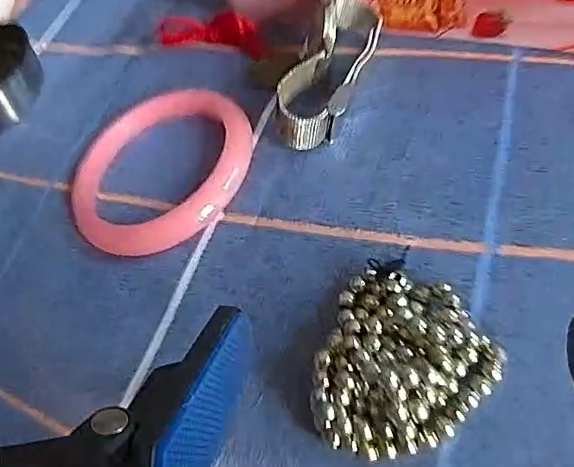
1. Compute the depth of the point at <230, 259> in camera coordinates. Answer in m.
In camera coordinates, the point at <230, 259> has a depth of 0.173 m.
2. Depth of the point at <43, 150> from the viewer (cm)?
Along the camera's viewing axis, the point at <43, 150> is 23.9 cm out.
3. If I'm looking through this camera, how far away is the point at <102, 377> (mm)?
Relative to the camera, the point at <102, 377> sits at a depth of 161 mm.
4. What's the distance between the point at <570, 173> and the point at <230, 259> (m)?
The point at <570, 173> and the point at <230, 259> sit about 0.114 m from each other.
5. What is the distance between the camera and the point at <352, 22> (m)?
Measured from the camera, the point at <352, 22> is 0.207 m away.
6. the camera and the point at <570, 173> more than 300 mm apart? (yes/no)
No.
